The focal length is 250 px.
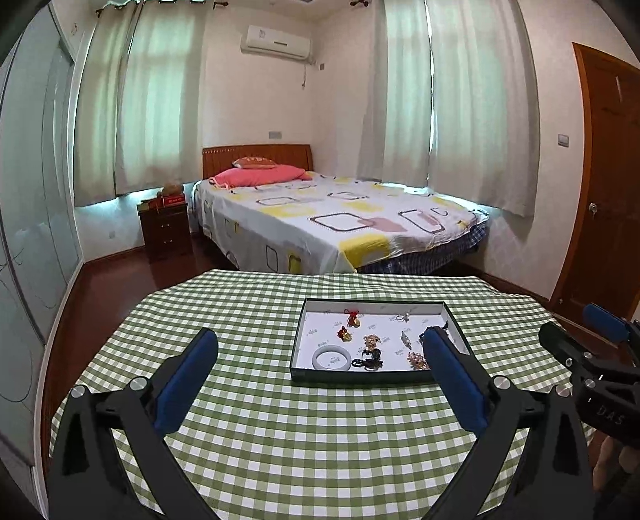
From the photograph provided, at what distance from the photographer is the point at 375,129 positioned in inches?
80.76

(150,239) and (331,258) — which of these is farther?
(150,239)

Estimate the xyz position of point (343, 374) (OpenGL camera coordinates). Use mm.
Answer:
(36, -179, -363)

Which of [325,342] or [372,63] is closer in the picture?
[325,342]

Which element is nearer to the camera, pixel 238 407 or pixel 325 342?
pixel 238 407

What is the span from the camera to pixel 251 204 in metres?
1.345

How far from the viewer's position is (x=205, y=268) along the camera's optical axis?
6.109 ft

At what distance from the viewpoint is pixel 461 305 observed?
58.0cm

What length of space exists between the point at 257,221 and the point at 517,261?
178.3 centimetres

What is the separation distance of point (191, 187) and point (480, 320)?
2506 millimetres

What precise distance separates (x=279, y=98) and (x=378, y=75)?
1.243m

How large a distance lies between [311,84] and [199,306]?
10.275ft

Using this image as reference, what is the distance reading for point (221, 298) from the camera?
602 mm

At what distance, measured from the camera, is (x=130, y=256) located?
6.601 ft

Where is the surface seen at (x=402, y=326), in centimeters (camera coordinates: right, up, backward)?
(18.1, -14.5, -51.5)

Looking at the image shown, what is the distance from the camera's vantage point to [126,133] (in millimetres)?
1517

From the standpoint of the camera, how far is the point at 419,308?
54.4 centimetres
